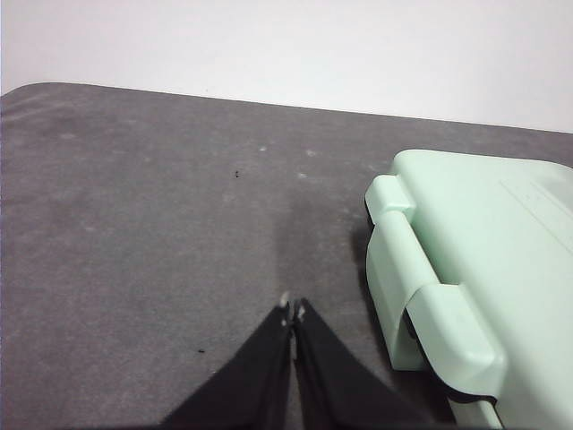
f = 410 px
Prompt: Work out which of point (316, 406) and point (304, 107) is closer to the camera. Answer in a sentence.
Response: Of point (316, 406) and point (304, 107), the lower depth value goes to point (316, 406).

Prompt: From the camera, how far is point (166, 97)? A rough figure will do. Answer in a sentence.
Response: The camera sees point (166, 97) at a depth of 662 millimeters.

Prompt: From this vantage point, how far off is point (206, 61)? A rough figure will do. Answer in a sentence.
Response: The z-distance from the camera to point (206, 61) is 645 millimeters.

